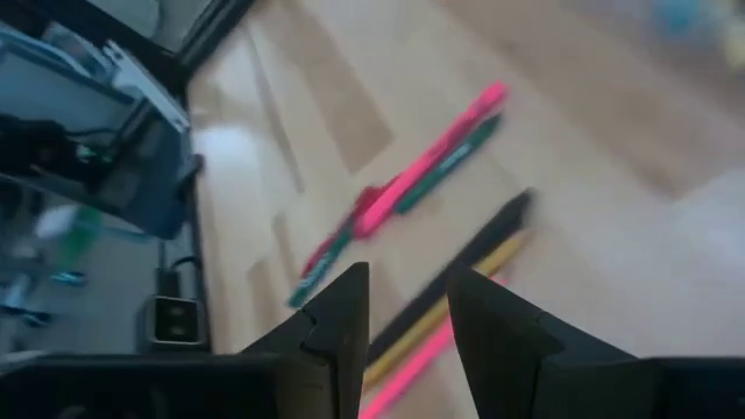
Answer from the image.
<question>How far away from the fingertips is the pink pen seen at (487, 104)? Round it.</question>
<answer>17 cm</answer>
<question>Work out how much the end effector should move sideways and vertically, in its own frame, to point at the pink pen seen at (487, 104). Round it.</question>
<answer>right 6 cm and up 4 cm</answer>
